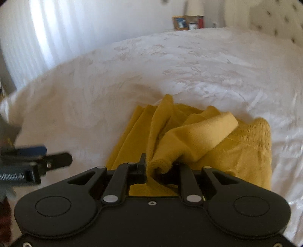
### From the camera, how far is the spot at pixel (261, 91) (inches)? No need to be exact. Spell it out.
Ten inches

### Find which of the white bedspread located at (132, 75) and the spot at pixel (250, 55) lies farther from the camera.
The spot at pixel (250, 55)

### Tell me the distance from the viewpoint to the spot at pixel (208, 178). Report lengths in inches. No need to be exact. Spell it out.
Three inches

